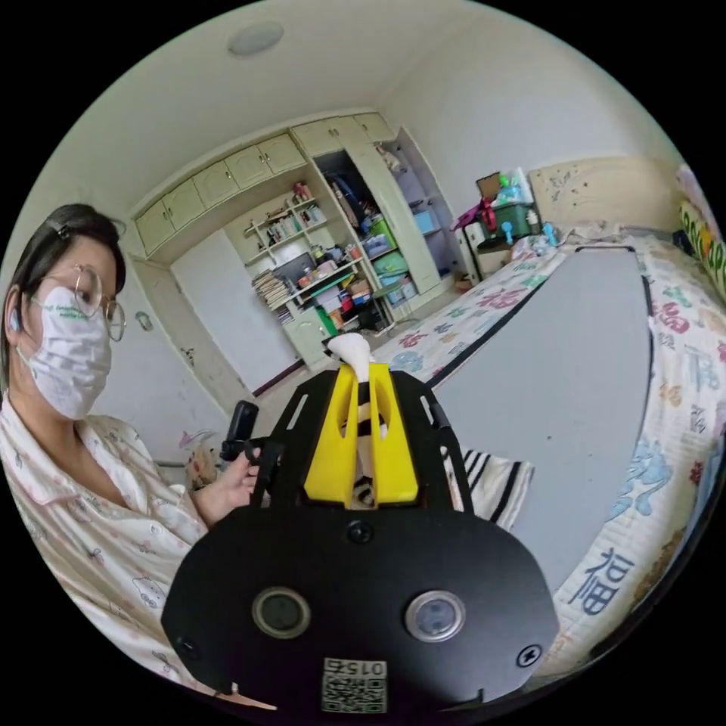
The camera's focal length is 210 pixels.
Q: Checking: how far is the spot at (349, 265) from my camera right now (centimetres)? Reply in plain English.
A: The z-distance from the camera to the spot at (349, 265) is 367.0 centimetres.
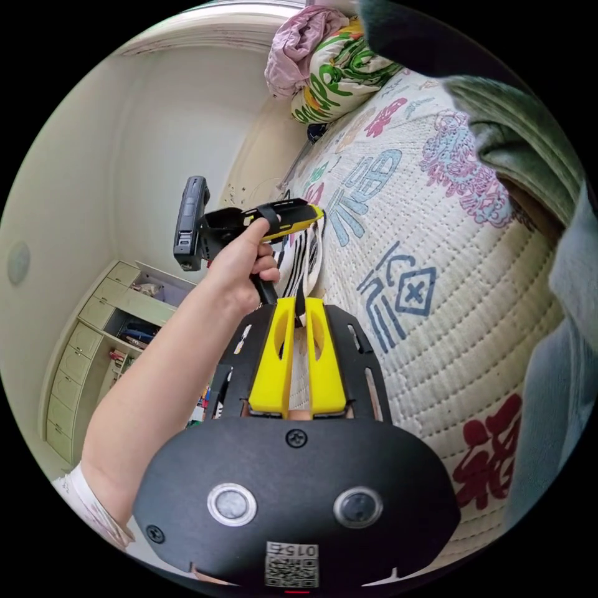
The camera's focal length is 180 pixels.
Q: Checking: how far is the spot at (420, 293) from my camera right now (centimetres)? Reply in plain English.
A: The z-distance from the camera to the spot at (420, 293) is 17.1 centimetres.
